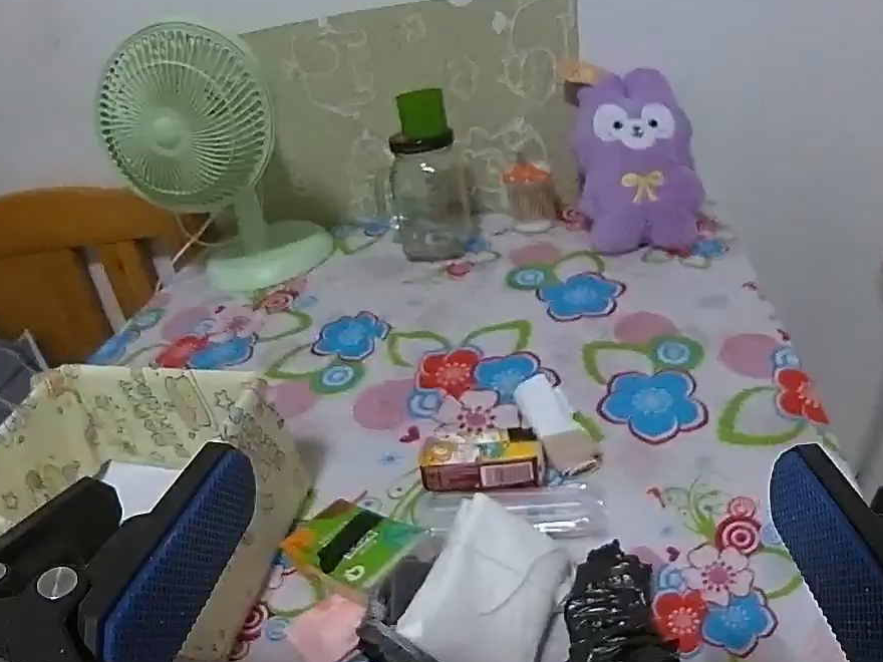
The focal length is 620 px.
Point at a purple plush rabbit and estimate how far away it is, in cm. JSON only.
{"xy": [631, 129], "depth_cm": 65.4}
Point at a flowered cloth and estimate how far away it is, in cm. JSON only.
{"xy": [670, 356], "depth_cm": 48.5}
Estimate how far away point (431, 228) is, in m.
0.677
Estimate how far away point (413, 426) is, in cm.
44.1
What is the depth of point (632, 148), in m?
0.645
